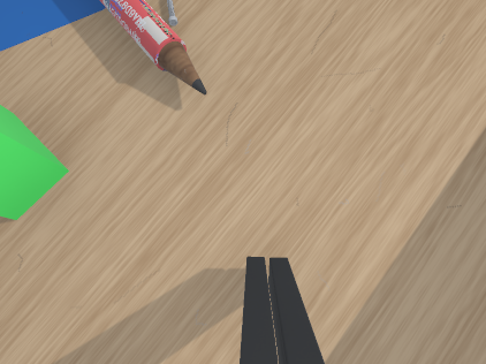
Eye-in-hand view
### by how far is the marker near (121, 0) above or below the gripper axis in the wrist cam image
Tell me briefly.
Looks like 10.8 centimetres up.

### I need to center on the marker near (121, 0). Shift left or right? Tell me briefly.
Left, no doubt.

### How far should I advance the hand so its fingertips are level with the marker near (121, 0)? Tell me briefly.
Looks like 6.3 centimetres.

### Give the two-axis move, ignoring depth, that centers the gripper on the bolt. Tell me briefly.
The move is 4.7 centimetres to the left and 10.8 centimetres up.

### How far does the hand need to go straight ahead to be even with the bolt? Tell me briefly.
Approximately 7.7 centimetres.

